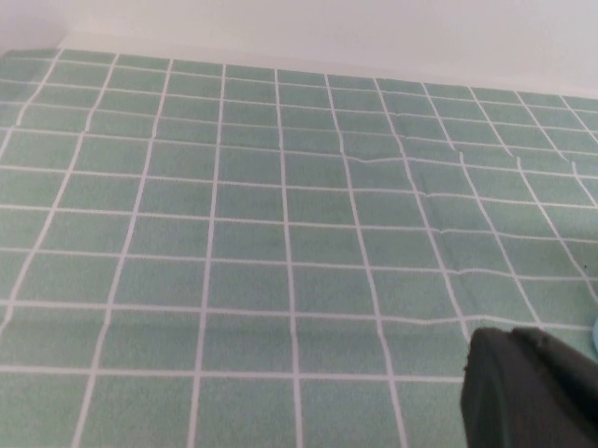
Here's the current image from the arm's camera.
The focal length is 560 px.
How far away from the viewer does point (216,91) sit? Give it in millimetres. Maybe 569 mm.
What's the depth of point (175,323) in this frame? Give it in millimetres. About 330 mm from the camera.
Let me know the depth of point (263,220). Give it in millimetres. About 414 mm.
For this image, determine the depth of point (593,319). Give it in millimetres. Roughly 379 mm from the viewpoint.
I'd like to know which is nearer the camera: point (209,49) or point (475,287). That would be point (475,287).
quick q: point (244,217) under 640 mm from the cam? yes
